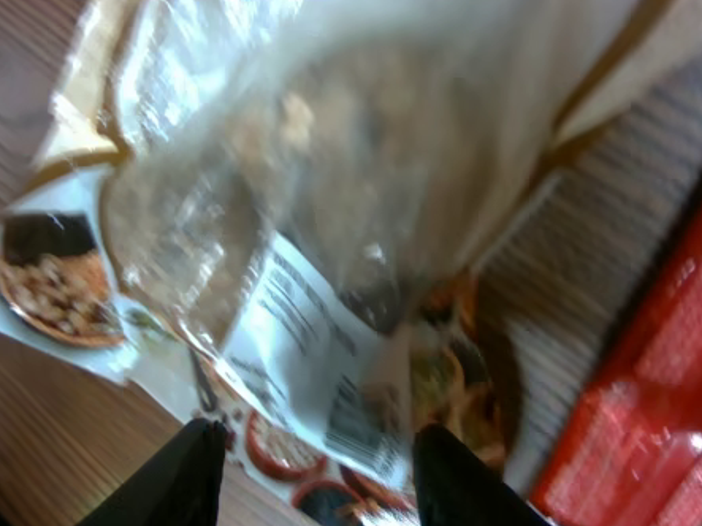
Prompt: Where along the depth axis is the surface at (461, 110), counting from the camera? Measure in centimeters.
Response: 8.6 cm.

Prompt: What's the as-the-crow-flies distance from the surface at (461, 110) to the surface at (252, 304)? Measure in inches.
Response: 2.1 in.

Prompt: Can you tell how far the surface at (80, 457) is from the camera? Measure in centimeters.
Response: 19.8 cm.

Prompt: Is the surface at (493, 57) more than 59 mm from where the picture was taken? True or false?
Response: True.

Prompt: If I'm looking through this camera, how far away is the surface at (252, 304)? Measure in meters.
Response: 0.105 m.

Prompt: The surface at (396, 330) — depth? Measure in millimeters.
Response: 95 mm.

